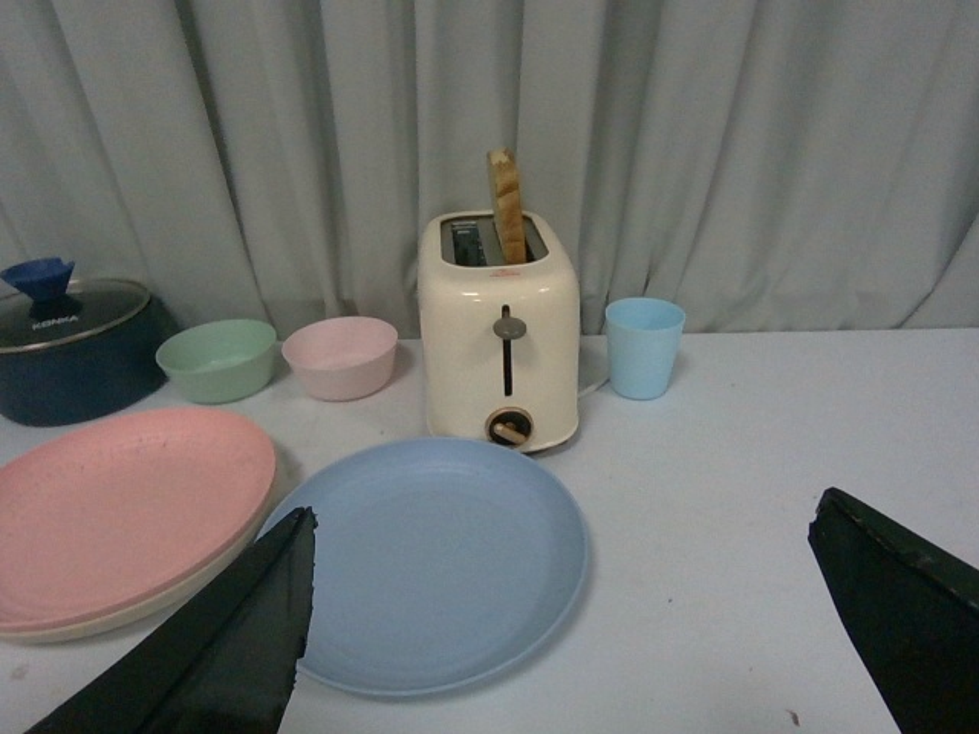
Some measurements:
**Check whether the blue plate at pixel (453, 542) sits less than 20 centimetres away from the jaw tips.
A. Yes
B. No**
B

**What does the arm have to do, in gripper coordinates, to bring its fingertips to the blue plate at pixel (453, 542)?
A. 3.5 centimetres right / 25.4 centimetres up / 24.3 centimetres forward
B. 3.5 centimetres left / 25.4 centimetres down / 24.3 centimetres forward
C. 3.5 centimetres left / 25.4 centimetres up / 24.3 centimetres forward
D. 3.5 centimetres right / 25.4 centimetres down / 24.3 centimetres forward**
B

